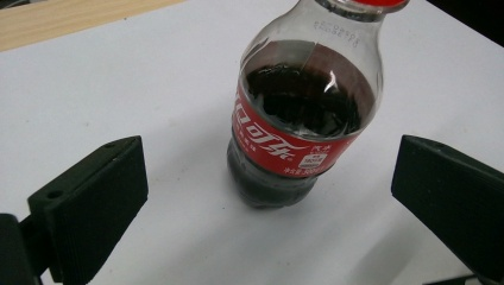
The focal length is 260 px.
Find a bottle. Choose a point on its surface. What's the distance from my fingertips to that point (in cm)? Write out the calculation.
Where the fingertips would meet: at (275, 157), depth ≈ 11.2 cm
Bottle: at (308, 92), depth ≈ 10.9 cm
Forward = object depth − fingertip depth = 10.9 − 11.2 = -0.3 cm
Right of the fingertips ≈ 1.4 cm
Down from the fingertips ≈ -2.8 cm
Straight-line distance = √(forward² + right² + down²) = √((-0.3)² + 1.4² + (-2.8)²) = 3.1 cm
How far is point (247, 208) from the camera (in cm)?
17.7
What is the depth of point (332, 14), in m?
0.101
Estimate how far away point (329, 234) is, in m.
0.177
